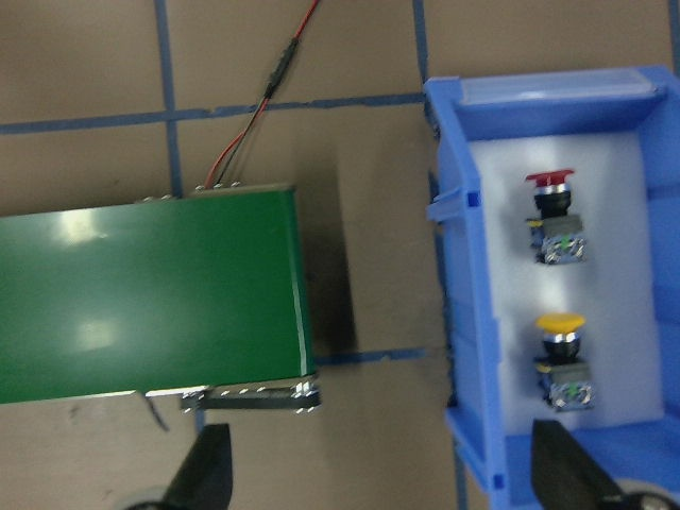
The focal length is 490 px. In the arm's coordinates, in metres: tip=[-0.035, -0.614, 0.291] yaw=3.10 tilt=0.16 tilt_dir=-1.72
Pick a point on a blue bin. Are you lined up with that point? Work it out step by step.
Blue bin: at (635, 100)
Where the gripper would land: (351, 333)
Error right in the image: about 0.230 m
Error up in the image: about 0.187 m
Image right, in the arm's axes = (cos(yaw), sin(yaw)) = (cos(3.10), sin(3.10)) = (-0.999, 0.042)
Image up, in the arm's axes = (-sin(yaw), cos(yaw)) = (-0.042, -0.999)
Move = error right * image right + error up * image up = 0.230 * (-0.999, 0.042) + 0.187 * (-0.042, -0.999) = (-0.238, -0.177) m
New position = tip + move = (-0.035, -0.614) + (-0.238, -0.177) = (-0.273, -0.791) m
Distance to move = sqrt((-0.238)^2 + (-0.177)^2) = 0.297 m
Lined up (within 0.02 m)? 0.297 >= 0.02, so no
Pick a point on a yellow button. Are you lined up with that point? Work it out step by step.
Yellow button: at (556, 323)
Where the gripper would land: (351, 333)
Error right in the image: about 0.167 m
Error up in the image: about 0.009 m
Image right, in the arm's axes = (cos(yaw), sin(yaw)) = (cos(3.10), sin(3.10)) = (-0.999, 0.042)
Image up, in the arm's axes = (-sin(yaw), cos(yaw)) = (-0.042, -0.999)
Move = error right * image right + error up * image up = 0.167 * (-0.999, 0.042) + 0.009 * (-0.042, -0.999) = (-0.167, -0.002) m
New position = tip + move = (-0.035, -0.614) + (-0.167, -0.002) = (-0.202, -0.616) m
Distance to move = sqrt((-0.167)^2 + (-0.002)^2) = 0.167 m
Lined up (within 0.02 m)? 0.167 >= 0.02, so no
